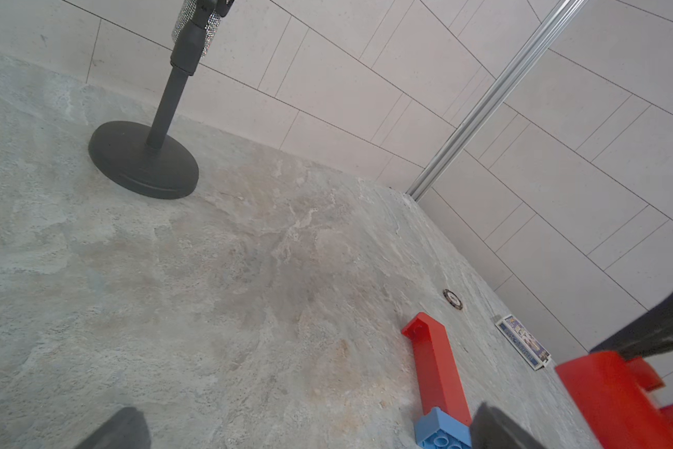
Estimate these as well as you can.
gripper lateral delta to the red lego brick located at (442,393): 122 mm to the right.
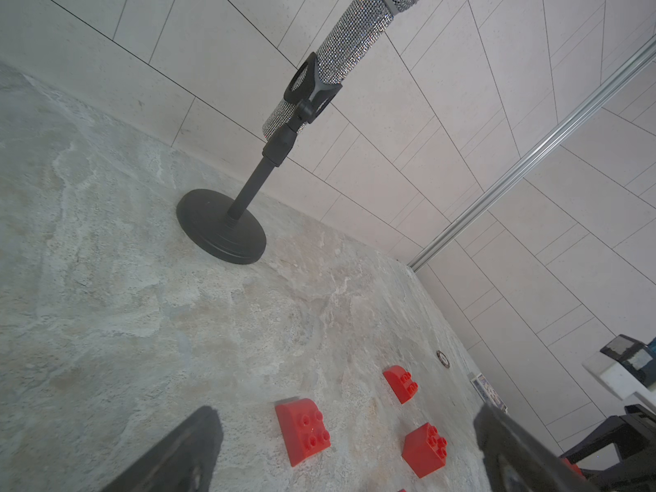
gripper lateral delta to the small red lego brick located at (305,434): 37 mm to the left.
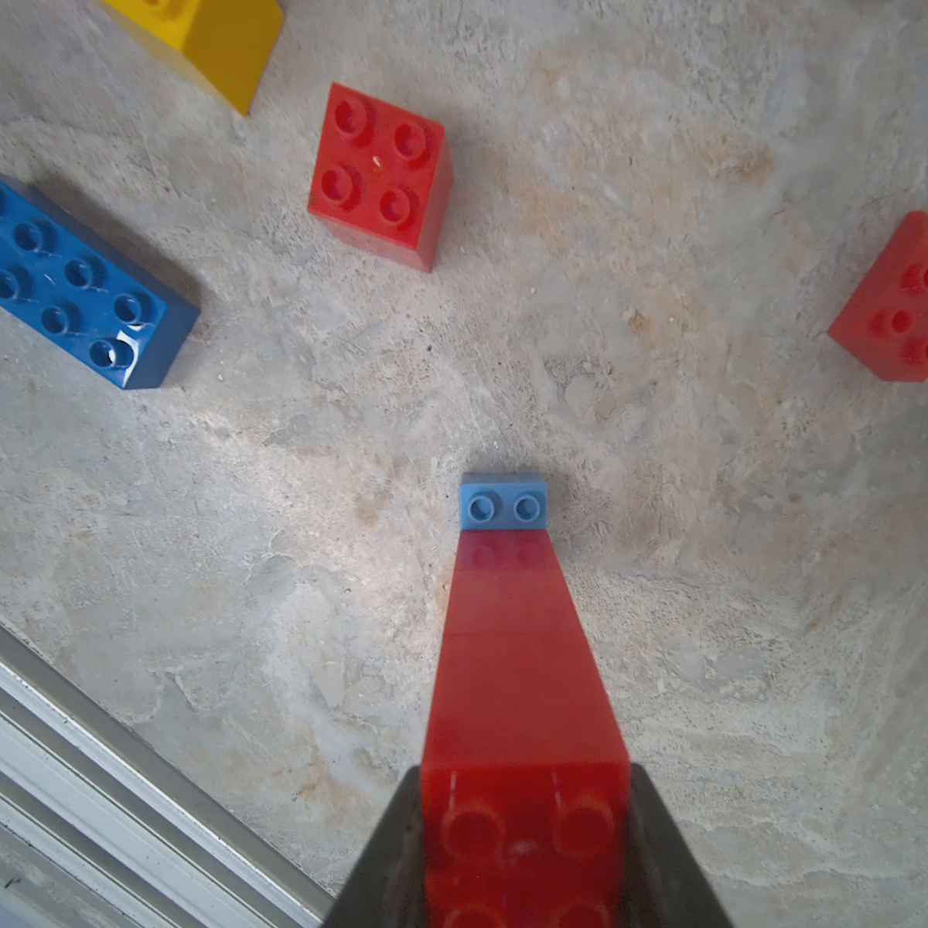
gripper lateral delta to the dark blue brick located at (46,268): 143 mm to the left.
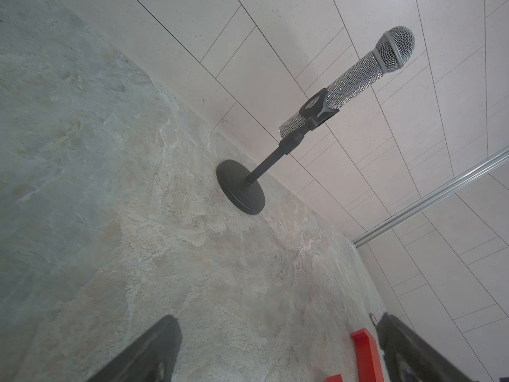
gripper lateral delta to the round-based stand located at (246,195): 60 mm to the left.
